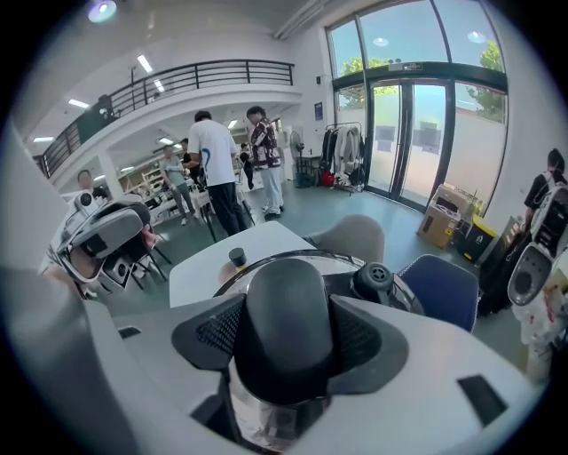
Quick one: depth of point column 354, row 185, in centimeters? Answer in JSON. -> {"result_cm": 343.6}
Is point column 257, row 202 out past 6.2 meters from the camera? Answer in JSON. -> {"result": false}
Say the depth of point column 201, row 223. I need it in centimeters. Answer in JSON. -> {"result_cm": 280.2}
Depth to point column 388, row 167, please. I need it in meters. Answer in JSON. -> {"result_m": 2.666}
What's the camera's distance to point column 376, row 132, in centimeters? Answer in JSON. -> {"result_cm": 250.3}
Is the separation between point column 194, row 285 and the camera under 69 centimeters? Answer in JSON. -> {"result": true}
